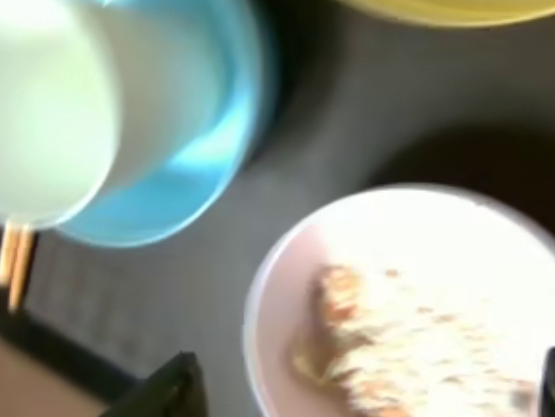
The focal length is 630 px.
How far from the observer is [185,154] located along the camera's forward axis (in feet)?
0.844

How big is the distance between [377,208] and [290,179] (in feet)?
0.173

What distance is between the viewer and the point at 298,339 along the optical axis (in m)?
0.261

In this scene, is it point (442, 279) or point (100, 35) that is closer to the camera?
point (100, 35)

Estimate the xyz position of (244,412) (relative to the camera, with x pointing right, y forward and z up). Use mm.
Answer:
(-14, 299, -94)

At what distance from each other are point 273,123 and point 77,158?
83 mm

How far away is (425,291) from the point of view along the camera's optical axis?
0.791ft

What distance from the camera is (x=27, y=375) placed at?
346 mm

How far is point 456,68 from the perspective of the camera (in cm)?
22.5

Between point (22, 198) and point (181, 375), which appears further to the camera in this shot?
point (22, 198)

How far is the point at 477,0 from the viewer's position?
0.204 metres

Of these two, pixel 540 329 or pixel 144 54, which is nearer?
pixel 144 54

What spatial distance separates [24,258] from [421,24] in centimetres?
22.4

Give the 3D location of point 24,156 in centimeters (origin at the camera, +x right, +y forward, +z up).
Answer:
(-8.3, 21.9, 1.8)

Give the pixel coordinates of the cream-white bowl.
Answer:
(530, 266)

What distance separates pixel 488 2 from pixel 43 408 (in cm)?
29.6

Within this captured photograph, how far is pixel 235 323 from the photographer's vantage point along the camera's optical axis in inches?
11.40

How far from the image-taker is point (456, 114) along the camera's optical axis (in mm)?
229
